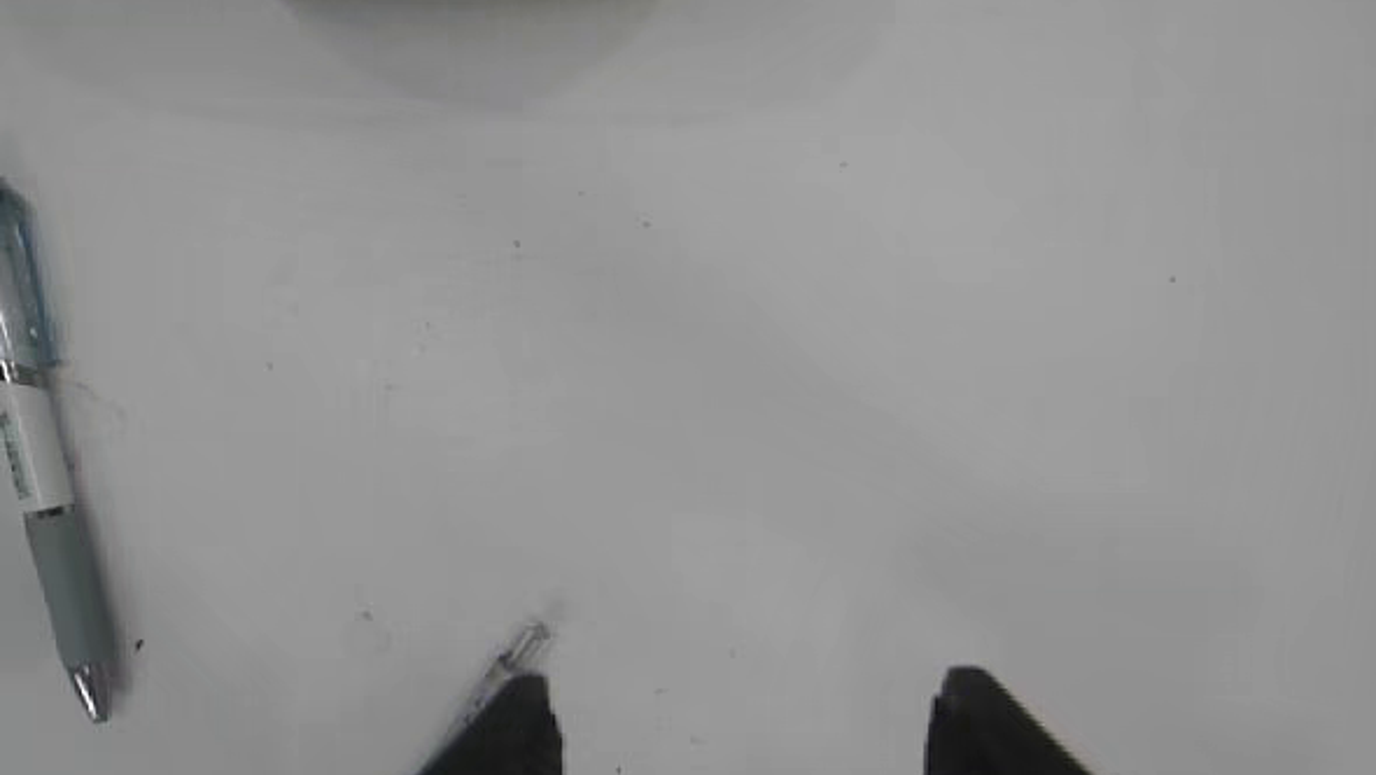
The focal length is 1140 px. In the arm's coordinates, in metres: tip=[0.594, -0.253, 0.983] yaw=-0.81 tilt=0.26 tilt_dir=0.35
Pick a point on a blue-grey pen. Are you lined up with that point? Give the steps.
Blue-grey pen: pixel (50, 535)
Where the gripper would land: (651, 425)
Offset right in the picture ≈ -0.149 m
Offset up in the picture ≈ -0.022 m
Picture right, in the arm's axes = (cos(yaw), sin(yaw)) = (cos(-0.81), sin(-0.81)) = (0.689, -0.724)
Picture up, in the arm's axes = (-sin(yaw), cos(yaw)) = (0.724, 0.689)
Move = offset right × picture right + offset up × picture up = -0.149 × (0.689, -0.724) + (-0.022) × (0.724, 0.689) = (-0.119, 0.093) m
New position = tip + move = (0.594, -0.253) + (-0.119, 0.093) = (0.475, -0.160) m
Distance to move = √((-0.119)² + 0.093²) = 0.151 m
Lined up (within 0.02 m)? 0.151 ≥ 0.02, so no
